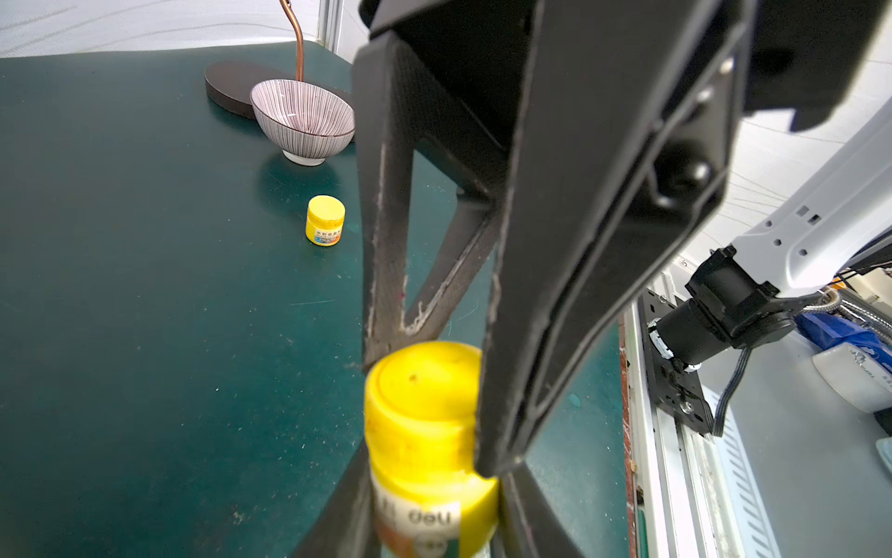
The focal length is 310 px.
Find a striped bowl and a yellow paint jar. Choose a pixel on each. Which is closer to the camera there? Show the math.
Striped bowl: at (304, 117), depth ≈ 38.7 cm
Yellow paint jar: at (326, 212), depth ≈ 28.9 cm
Comparison: 28.9 < 38.7
Closer: yellow paint jar
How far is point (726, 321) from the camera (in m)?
0.325
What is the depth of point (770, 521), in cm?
29.6
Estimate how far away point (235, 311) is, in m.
0.238
